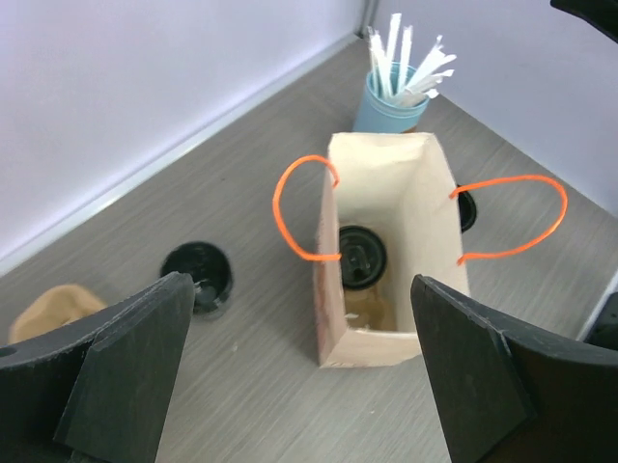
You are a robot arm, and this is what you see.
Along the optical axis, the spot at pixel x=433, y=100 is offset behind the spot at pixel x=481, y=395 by 729 millimeters.
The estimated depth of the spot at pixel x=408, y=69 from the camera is 631 millimeters.
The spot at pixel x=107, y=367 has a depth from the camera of 85 millimeters.
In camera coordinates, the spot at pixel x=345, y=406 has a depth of 532 millimeters.
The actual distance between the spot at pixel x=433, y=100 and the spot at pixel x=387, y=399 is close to 616 millimeters.
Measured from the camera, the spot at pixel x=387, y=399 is 542 millimeters away.
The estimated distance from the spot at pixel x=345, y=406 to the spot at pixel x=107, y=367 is 506 millimeters.
